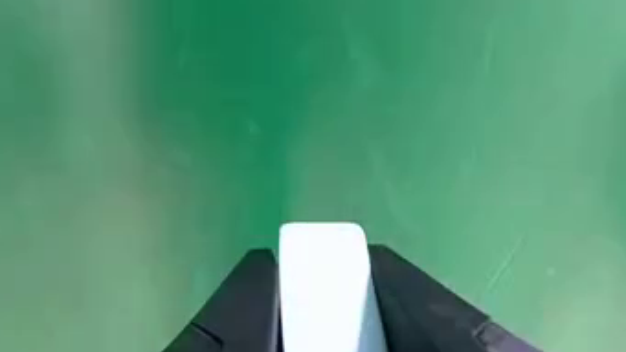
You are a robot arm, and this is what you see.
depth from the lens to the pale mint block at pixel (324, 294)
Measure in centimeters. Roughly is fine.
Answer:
9 cm
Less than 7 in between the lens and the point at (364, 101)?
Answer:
Yes
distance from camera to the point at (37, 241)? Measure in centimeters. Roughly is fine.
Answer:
13 cm
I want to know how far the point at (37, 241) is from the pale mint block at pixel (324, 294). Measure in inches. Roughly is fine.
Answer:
3 in
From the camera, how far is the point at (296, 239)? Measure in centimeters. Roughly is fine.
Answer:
10 cm
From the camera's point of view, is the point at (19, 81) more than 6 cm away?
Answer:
Yes
